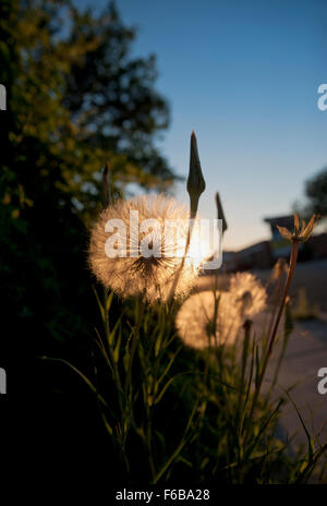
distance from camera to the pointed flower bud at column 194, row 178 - 258 millimeters
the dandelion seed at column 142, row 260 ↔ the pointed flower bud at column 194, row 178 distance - 98 millimeters
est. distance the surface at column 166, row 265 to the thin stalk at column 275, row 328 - 98 millimeters
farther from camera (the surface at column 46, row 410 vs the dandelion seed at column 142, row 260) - the surface at column 46, row 410
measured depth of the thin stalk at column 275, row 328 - 286 millimeters
